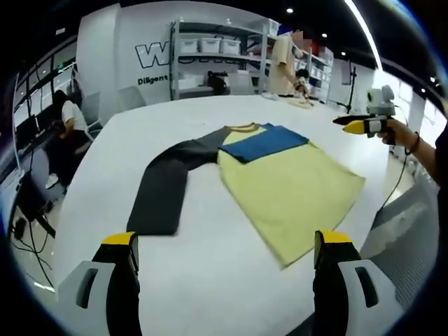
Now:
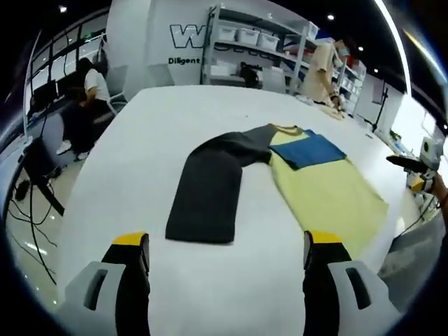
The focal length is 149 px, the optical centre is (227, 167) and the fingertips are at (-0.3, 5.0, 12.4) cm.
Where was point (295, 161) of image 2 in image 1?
[245, 155]
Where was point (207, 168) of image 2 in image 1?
[160, 176]
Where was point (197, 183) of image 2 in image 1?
[151, 190]
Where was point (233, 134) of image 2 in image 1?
[187, 142]
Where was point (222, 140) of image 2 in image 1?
[176, 149]
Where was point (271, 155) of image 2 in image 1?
[218, 154]
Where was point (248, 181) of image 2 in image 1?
[194, 183]
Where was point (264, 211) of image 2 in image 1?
[209, 205]
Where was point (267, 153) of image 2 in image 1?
[214, 154]
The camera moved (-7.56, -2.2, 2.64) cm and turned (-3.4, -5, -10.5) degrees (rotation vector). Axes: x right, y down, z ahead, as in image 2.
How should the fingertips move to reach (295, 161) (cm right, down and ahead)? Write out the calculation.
Match in image 1: (245, 155)
Lens distortion: too large to triangulate
Estimated depth: about 31.6 cm
Right of the camera: about 15.7 cm
Down from the camera: about -1.5 cm
Offset = (right, down, depth) - fingertips = (15.7, -1.5, 31.6) - (-0.3, 5.0, 12.4) = (16.0, -6.5, 19.2) cm
Would the fingertips close on that exact spot? no
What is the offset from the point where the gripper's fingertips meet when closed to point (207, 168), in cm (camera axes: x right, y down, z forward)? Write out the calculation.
Match in image 1: (160, 176)
Lens distortion: too large to triangulate
Estimated depth: about 26.2 cm
Right of the camera = (x - centre x) * depth / focal length = (207 - 227) * 26.2 / 149 = -3.5 cm
Down from the camera = (y - centre y) * depth / focal length = (168 - 167) * 26.2 / 149 = 0.2 cm
Offset = (right, down, depth) - fingertips = (-3.5, 0.2, 26.2) - (-0.3, 5.0, 12.4) = (-3.2, -4.8, 13.8) cm
Would the fingertips close on that exact spot? no
